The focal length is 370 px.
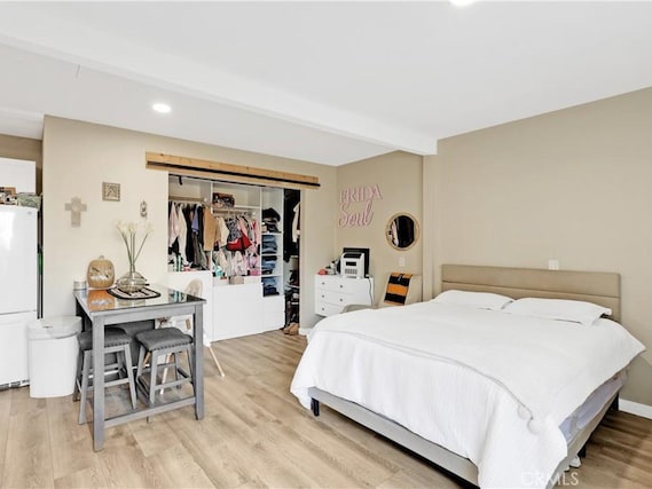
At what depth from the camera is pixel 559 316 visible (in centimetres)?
289

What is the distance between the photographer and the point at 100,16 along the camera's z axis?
1.86m

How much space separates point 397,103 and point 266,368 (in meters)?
2.79

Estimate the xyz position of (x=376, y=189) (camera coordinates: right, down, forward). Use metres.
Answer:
(0.66, -0.73, 4.94)

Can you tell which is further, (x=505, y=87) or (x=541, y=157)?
(x=541, y=157)

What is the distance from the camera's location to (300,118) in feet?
9.76

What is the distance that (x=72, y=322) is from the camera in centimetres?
309

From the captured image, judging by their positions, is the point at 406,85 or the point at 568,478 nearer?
the point at 568,478

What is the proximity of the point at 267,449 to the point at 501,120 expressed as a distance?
3424 millimetres

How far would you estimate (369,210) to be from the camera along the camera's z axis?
505cm

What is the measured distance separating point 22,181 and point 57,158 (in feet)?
1.79

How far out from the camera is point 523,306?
10.4 feet

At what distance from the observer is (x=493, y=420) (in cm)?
169

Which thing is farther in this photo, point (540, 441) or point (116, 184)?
point (116, 184)

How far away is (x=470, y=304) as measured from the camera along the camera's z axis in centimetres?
348

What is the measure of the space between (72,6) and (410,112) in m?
2.53

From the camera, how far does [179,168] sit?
4.00 metres

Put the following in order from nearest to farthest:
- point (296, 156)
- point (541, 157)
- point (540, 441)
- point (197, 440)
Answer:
point (540, 441) < point (197, 440) < point (541, 157) < point (296, 156)

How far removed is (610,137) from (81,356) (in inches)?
177

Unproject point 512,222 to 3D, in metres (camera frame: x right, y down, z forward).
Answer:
(1.77, -0.21, 3.60)

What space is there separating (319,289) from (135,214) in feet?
8.37

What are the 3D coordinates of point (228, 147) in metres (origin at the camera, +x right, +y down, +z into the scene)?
(-1.17, -1.16, 4.37)

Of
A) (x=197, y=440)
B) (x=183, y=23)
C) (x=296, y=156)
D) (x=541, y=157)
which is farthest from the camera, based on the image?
(x=296, y=156)
